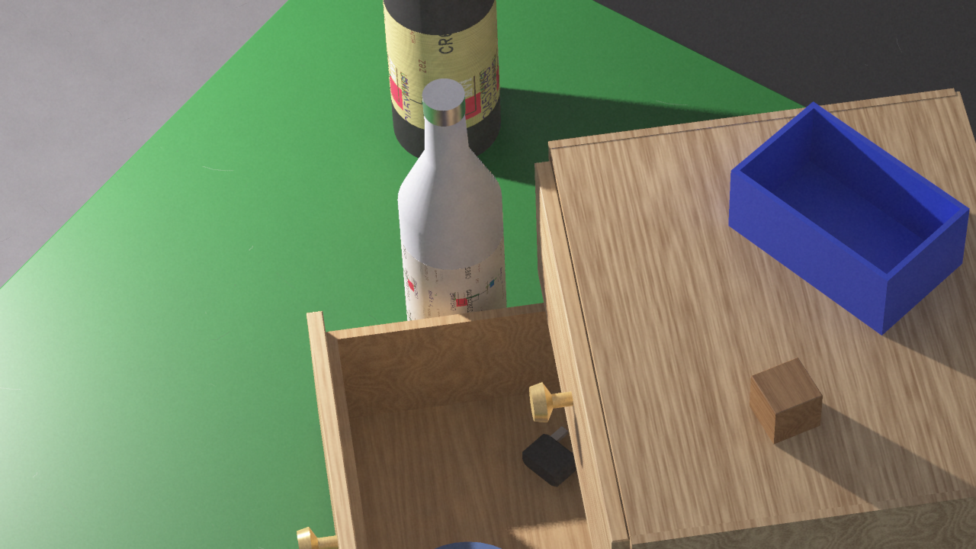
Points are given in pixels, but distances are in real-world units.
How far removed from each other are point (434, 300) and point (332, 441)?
161 millimetres

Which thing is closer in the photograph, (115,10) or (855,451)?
(855,451)

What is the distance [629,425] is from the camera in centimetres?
218.9

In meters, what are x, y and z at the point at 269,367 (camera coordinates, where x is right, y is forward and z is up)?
(-0.169, 2.575, -0.071)

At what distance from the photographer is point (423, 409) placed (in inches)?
99.75

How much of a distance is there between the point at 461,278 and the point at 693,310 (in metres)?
0.256

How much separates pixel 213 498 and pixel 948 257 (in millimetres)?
605

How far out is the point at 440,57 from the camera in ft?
8.506

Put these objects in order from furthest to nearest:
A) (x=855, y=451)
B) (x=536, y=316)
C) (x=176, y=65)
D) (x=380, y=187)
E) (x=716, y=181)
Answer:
(x=176, y=65)
(x=380, y=187)
(x=536, y=316)
(x=716, y=181)
(x=855, y=451)

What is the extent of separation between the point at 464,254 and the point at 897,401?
1.248ft

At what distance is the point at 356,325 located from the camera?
259.7cm

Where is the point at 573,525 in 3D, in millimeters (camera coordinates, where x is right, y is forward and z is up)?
(63, 2465, -186)

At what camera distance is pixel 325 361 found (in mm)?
2409

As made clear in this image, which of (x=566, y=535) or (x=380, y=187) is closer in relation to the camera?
(x=566, y=535)

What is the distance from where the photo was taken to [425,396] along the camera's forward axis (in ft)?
8.278

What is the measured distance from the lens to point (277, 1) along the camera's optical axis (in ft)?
13.213

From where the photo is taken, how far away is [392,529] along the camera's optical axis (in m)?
2.468

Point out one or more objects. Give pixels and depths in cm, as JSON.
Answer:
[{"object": "bottle", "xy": [451, 217], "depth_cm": 240.1}, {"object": "block", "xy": [785, 400], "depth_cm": 215.5}]
